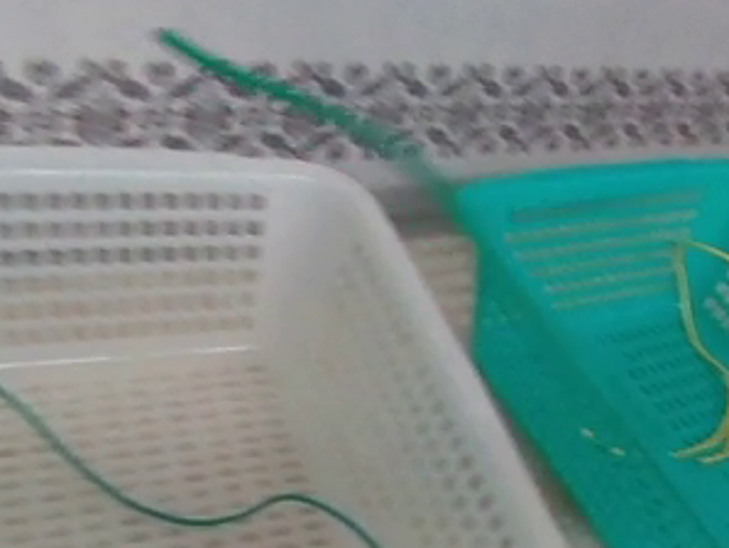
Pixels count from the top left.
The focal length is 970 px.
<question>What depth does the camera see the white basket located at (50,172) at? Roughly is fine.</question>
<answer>456 millimetres</answer>
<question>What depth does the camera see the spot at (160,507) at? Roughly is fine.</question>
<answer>444 millimetres</answer>
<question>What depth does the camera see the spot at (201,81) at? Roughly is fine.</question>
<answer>566 millimetres</answer>
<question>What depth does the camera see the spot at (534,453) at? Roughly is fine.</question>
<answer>533 millimetres</answer>
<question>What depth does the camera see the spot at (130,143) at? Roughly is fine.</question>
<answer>574 millimetres</answer>
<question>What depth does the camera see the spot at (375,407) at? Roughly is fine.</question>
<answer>454 millimetres</answer>
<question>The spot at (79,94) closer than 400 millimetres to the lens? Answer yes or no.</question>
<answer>no</answer>
